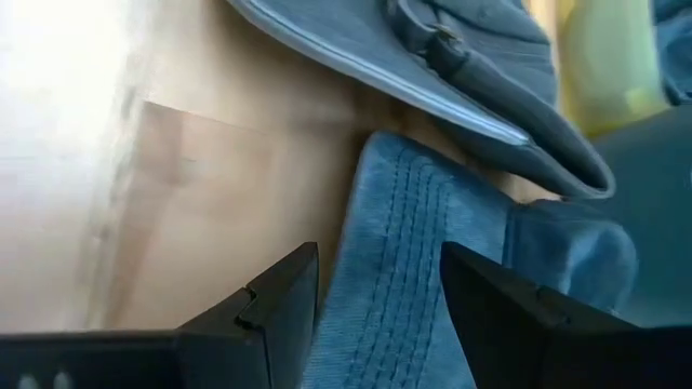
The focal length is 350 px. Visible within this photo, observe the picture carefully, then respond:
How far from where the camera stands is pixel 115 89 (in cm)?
10.4

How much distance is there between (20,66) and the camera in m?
0.091

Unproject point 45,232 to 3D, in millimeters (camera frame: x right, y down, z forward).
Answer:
(-79, 10, 90)

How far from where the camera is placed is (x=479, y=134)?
0.158 m

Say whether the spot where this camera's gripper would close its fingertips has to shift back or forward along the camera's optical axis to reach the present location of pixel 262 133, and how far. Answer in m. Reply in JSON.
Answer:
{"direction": "forward", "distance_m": 0.023}

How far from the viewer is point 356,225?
12.1 centimetres

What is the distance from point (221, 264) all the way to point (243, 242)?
1.0 centimetres

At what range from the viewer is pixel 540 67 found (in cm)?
23.7

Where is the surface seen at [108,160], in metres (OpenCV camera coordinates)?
(-0.071, -0.010, 0.100)

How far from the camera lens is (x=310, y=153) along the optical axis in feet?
0.472

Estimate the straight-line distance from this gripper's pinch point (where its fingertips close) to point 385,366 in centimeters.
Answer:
3.7

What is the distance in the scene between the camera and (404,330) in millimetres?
117

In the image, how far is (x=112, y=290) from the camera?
0.316ft

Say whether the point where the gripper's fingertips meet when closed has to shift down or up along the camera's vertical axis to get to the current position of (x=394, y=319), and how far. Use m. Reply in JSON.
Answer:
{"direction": "down", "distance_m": 0.023}

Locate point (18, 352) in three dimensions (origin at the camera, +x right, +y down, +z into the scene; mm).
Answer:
(-33, 15, 34)

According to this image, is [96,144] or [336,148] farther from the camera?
[336,148]

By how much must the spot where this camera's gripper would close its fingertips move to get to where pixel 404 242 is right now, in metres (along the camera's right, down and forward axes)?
(0.008, -0.002, 0.015)

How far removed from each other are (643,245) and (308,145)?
0.704ft

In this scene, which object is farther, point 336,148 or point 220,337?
point 336,148

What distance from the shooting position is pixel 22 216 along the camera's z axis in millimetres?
87

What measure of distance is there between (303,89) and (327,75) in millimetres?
16

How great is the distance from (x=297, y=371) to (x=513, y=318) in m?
0.049

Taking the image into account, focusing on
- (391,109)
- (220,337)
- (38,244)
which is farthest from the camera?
(391,109)

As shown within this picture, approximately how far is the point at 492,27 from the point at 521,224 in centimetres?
14.1

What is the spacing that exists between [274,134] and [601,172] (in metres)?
0.147

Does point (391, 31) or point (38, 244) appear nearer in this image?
point (38, 244)

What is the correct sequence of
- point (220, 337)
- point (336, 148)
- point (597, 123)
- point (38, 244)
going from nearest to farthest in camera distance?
point (220, 337), point (38, 244), point (336, 148), point (597, 123)
